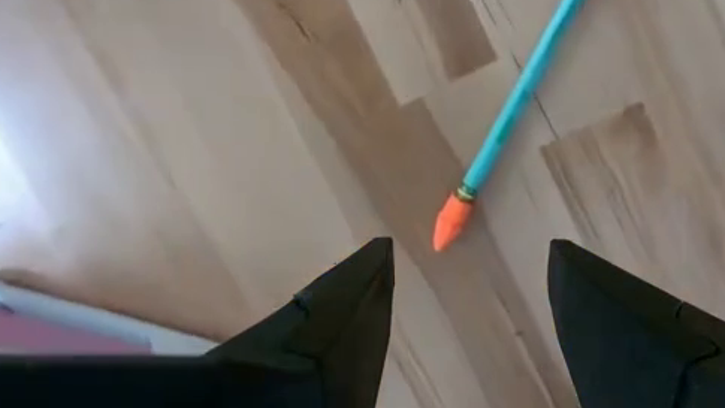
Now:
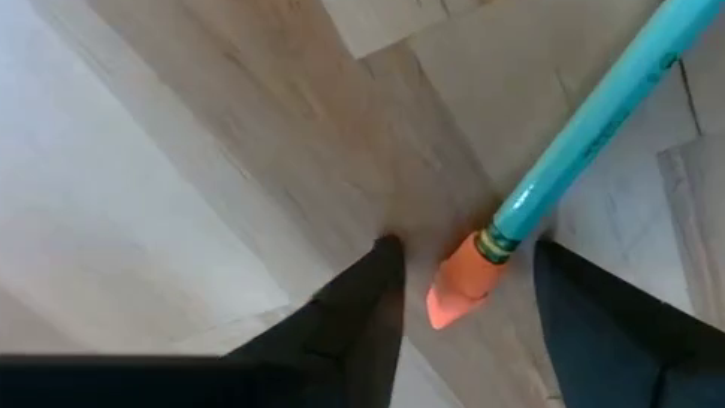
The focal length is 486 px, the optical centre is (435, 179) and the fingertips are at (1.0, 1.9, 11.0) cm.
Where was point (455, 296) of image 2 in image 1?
[449, 228]
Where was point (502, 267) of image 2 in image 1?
[469, 206]
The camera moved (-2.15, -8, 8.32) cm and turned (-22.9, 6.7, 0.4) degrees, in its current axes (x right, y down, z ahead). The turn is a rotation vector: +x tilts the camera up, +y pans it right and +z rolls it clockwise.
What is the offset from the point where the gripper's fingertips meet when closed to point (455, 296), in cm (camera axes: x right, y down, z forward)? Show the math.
Same point in image 1: (449, 228)
Lens distortion: small
Corrected for the turn = (449, 228) rotated by (22.9, -6.7, -0.4) degrees = (390, 29)
Parallax in y = 29 − 296 = -267 px
Pixels from centre = 29 − 179 = -150 px
Depth = (focal length × move down − pixels from centre × move ahead) ÷ parallax = (486 × (-8) − (-150) × 8.32) ÷ (-267) = (-3888 − (-1248)) ÷ (-267) = -2640 ÷ (-267) = 9.9 cm
Right of the camera = (x − centre x) × depth ÷ focal length = (455 − 435) × 9.9 ÷ 486 = 0.4 cm
Down from the camera = (y − centre y) × depth ÷ focal length = (296 − 179) × 9.9 ÷ 486 = 2.4 cm
From the fingertips = (right, down, depth) − fingertips = (0.4, 2.4, 9.9) − (1.0, 1.9, 11.0) = (-0.6, 0.5, -1.1) cm
If I closed now, would that point be between the fingertips? yes
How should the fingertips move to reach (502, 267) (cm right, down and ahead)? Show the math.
Same point in image 1: (469, 206)
Lens distortion: small
Corrected for the turn = (469, 206) rotated by (22.9, -6.7, -0.4) degrees = (411, 5)
Parallax in y = 5 − 267 = -262 px
Pixels from centre = 5 − 179 = -174 px
Depth = (focal length × move down − pixels from centre × move ahead) ÷ parallax = (486 × (-8) − (-174) × 8.32) ÷ (-262) = (-3888 − (-1447.68)) ÷ (-262) = -2440.32 ÷ (-262) = 9.3 cm
Right of the camera = (x − centre x) × depth ÷ focal length = (502 − 435) × 9.3 ÷ 486 = 1.3 cm
Down from the camera = (y − centre y) × depth ÷ focal length = (267 − 179) × 9.3 ÷ 486 = 1.7 cm
From the fingertips = (right, down, depth) − fingertips = (1.3, 1.7, 9.3) − (1.0, 1.9, 11.0) = (0.3, -0.2, -1.7) cm
If I closed now, would that point be between the fingertips? yes
